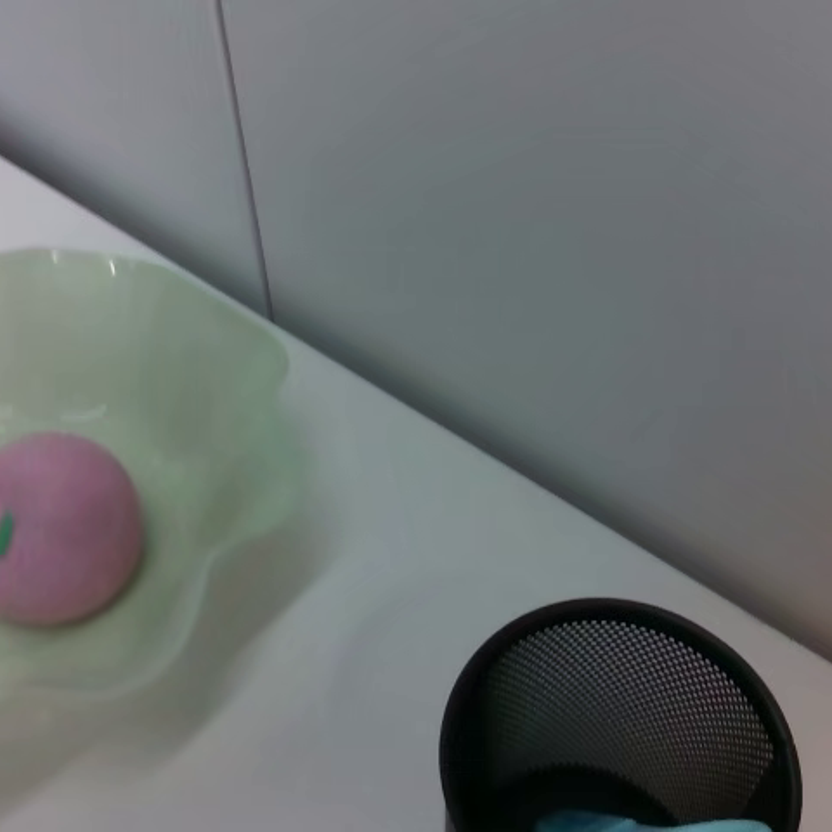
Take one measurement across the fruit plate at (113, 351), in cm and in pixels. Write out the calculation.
Real span ≈ 17.8 cm
Opposite edges: (94, 253), (94, 697)
Span in the image = 697 - 253 = 444 px
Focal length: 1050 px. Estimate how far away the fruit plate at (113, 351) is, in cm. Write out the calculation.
Depth = focal length * real span / span in the image = 1050 * 17.8 / 444 = 42.1 cm
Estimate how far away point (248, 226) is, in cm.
47.6
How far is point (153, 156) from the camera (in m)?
0.497
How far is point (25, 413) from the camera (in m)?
0.438
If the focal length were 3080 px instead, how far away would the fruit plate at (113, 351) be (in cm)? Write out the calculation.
Depth = focal length * real span / span in the image = 3080 * 17.8 / 444 = 123.5 cm
